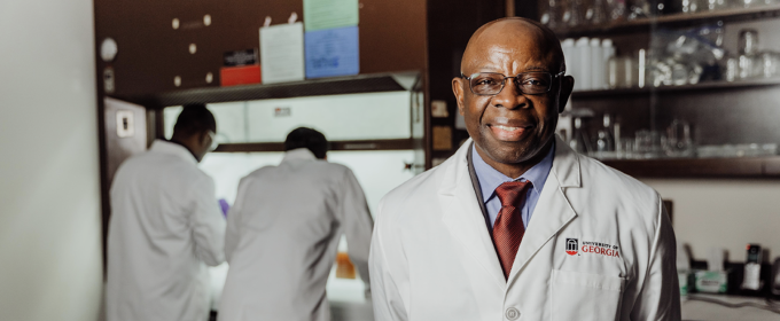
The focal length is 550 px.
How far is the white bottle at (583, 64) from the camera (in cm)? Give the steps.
Edges: (582, 37), (582, 90)
Real size ≈ 21.9 cm
Size in the image = 90 - 37 = 53 px
Distance from the camera = focal length * real size / size in the image = 550 * 21.9 / 53 = 227.3 cm
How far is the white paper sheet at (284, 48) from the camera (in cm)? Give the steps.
Edges: (281, 24), (281, 82)
Real size ≈ 23.7 cm
Size in the image = 82 - 24 = 58 px
Distance from the camera = focal length * real size / size in the image = 550 * 23.7 / 58 = 224.7 cm
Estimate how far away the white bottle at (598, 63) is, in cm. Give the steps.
Edges: (598, 38), (597, 89)
Real size ≈ 21.0 cm
Size in the image = sqrt((598 - 597)^2 + (89 - 38)^2) = 51 px
Distance from the camera = focal length * real size / size in the image = 550 * 21.0 / 51 = 226.5 cm
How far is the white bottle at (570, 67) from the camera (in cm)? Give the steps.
Edges: (570, 38), (574, 89)
Real size ≈ 21.4 cm
Size in the image = sqrt((574 - 570)^2 + (89 - 38)^2) = 51 px
Distance from the camera = focal length * real size / size in the image = 550 * 21.4 / 51 = 230.8 cm
